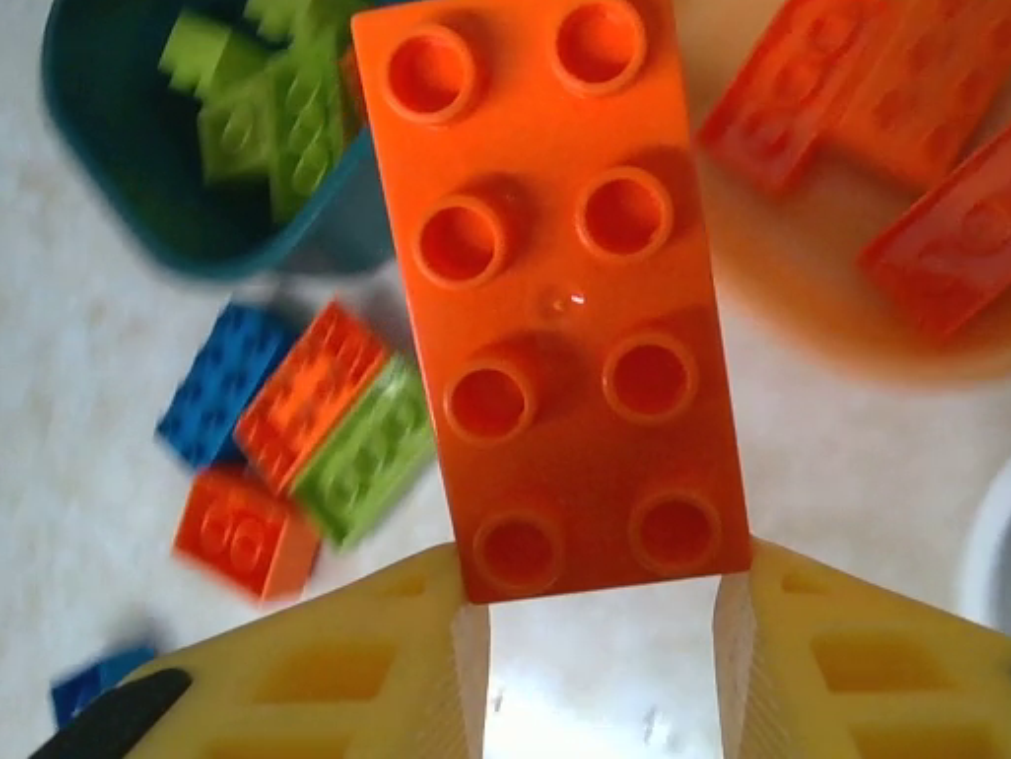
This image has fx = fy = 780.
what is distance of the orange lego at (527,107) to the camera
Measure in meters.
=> 0.08 m.
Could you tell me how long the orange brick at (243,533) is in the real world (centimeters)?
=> 5 cm.
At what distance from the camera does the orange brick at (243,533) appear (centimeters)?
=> 27 cm.
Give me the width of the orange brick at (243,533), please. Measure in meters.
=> 0.03 m.
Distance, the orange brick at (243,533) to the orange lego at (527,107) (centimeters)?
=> 25 cm.
